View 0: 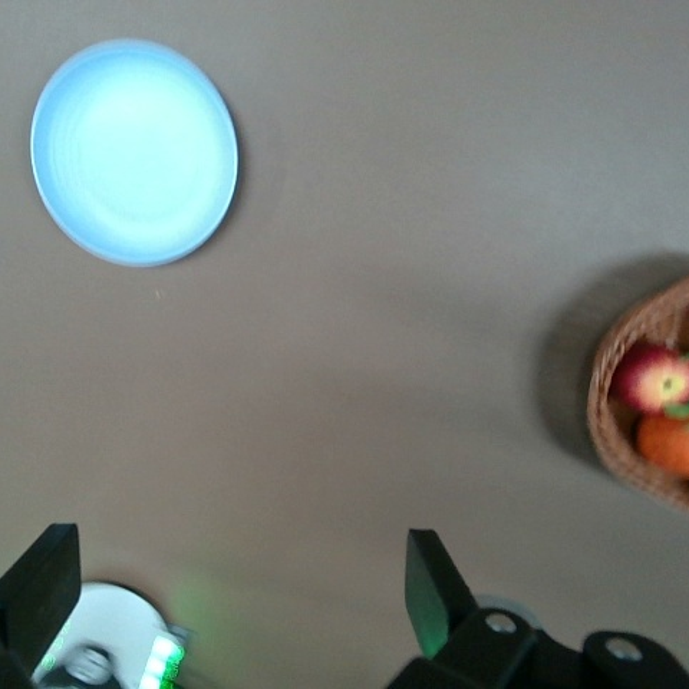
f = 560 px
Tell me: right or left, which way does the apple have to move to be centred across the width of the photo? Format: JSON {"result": "left"}
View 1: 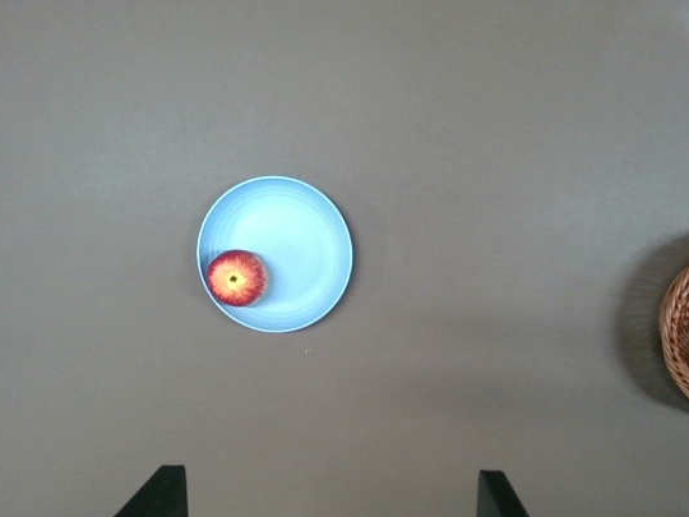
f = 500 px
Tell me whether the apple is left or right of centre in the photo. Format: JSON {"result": "left"}
